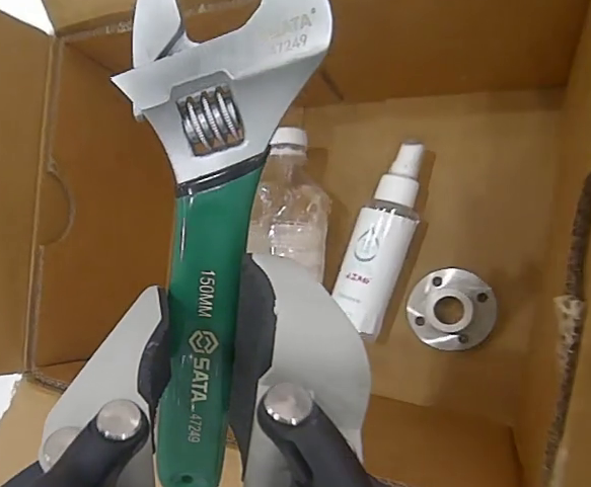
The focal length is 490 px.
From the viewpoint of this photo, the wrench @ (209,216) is 12.0 centimeters away.
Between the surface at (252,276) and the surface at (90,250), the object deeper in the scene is the surface at (90,250).
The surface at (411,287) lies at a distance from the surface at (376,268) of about 4.1 centimeters.
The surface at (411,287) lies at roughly 36.6 centimeters from the camera.
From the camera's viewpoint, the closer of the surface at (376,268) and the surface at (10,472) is the surface at (10,472).
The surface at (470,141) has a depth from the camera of 36.3 centimeters.
